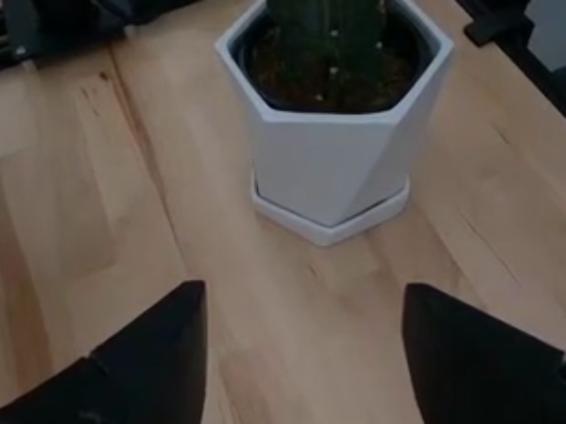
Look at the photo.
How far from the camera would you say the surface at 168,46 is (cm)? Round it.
59 centimetres
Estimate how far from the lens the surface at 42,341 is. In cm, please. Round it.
42 centimetres
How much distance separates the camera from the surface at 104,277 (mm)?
448 millimetres
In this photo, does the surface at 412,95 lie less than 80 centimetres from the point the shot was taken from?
Yes
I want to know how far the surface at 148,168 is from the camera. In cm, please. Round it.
50 centimetres
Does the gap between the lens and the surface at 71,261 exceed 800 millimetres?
No
